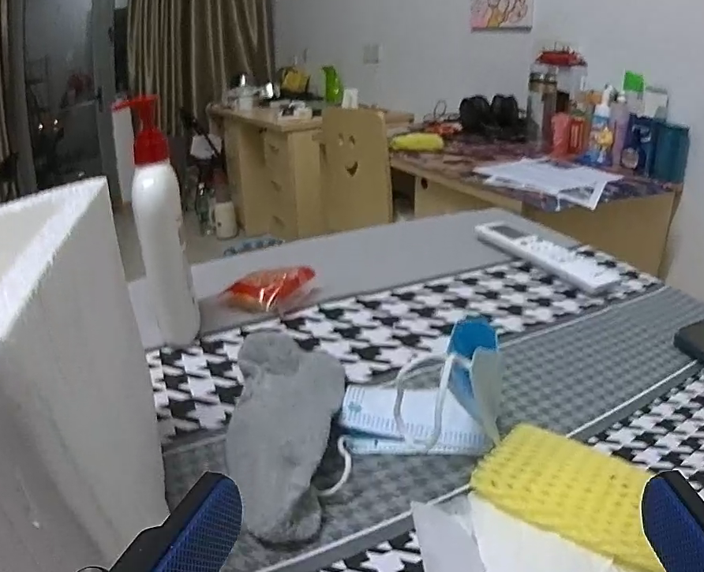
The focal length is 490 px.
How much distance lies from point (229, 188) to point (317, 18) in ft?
3.89

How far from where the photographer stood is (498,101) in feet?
4.32

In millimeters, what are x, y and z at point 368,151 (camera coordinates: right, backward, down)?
(32, -1158, -327)

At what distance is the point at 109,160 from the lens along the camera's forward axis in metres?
3.44

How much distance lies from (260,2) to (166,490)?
3891mm

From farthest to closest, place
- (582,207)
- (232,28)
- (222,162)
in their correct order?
(232,28) → (222,162) → (582,207)

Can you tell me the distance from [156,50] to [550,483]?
3824 millimetres

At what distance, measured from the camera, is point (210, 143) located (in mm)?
2989

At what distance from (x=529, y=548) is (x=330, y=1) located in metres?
2.93

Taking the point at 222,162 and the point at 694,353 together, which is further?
the point at 222,162

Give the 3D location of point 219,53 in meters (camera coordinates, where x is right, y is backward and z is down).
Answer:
(-1.083, -3.362, -1.788)

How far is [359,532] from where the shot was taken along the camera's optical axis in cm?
22.1

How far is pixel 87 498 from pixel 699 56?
129.7 cm

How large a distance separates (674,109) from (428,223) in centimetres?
82.9

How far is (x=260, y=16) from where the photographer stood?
3348mm

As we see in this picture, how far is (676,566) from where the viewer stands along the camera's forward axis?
0.234ft

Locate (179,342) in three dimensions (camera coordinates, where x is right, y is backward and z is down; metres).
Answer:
(-0.144, -0.384, 0.044)

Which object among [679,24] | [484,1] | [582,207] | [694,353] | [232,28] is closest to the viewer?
[694,353]

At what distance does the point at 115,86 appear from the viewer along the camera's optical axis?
128.12 inches

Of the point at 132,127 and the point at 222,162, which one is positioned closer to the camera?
the point at 222,162

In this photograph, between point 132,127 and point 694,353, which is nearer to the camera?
point 694,353

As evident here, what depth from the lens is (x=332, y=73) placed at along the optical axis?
8.293 feet

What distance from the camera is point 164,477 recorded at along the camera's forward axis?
245 millimetres
